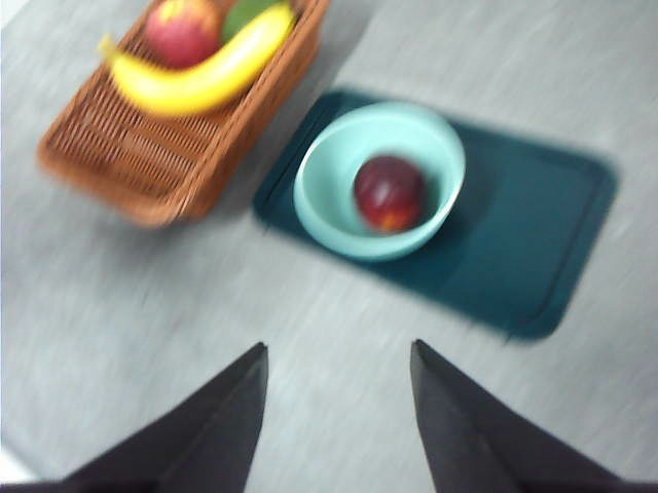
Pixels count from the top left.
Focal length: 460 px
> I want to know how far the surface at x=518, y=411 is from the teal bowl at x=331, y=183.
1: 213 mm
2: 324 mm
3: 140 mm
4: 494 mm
1
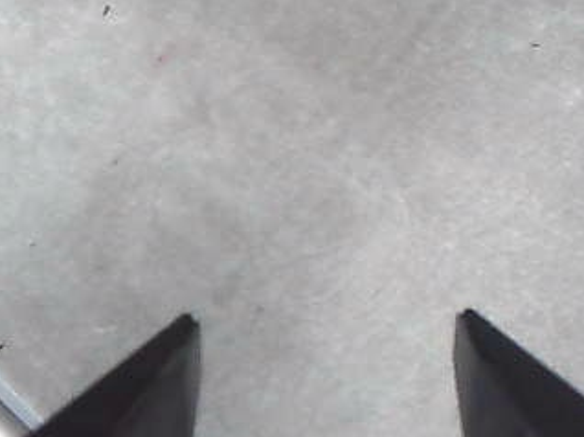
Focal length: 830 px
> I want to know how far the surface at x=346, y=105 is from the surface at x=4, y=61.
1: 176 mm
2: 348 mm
1
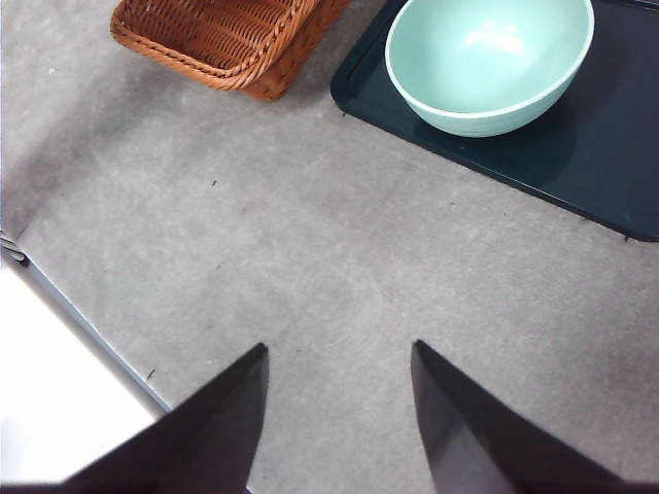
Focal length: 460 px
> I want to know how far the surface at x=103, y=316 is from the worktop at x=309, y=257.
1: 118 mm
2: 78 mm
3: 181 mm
3
